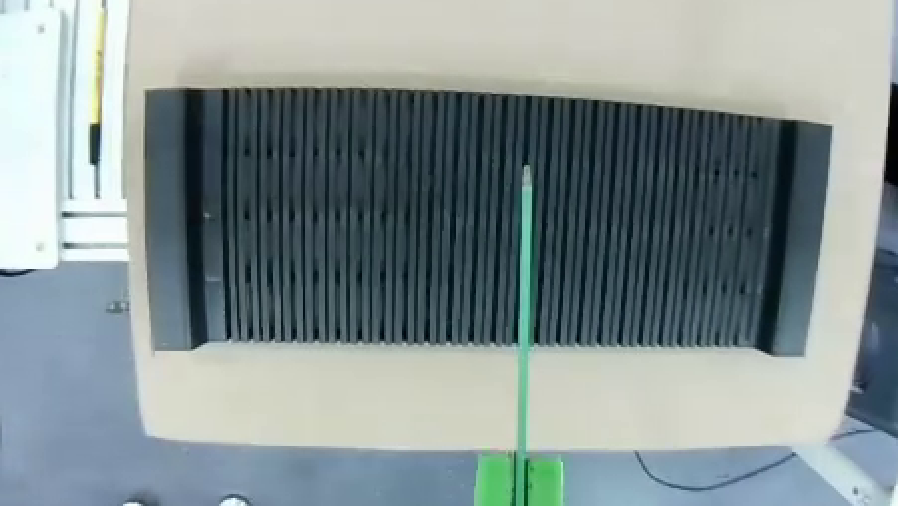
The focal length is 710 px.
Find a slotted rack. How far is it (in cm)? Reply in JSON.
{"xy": [329, 218], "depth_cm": 47.3}
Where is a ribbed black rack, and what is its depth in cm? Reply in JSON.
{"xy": [369, 218], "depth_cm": 47.6}
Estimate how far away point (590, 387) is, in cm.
55.0
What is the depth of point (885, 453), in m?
1.647
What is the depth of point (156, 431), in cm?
51.7
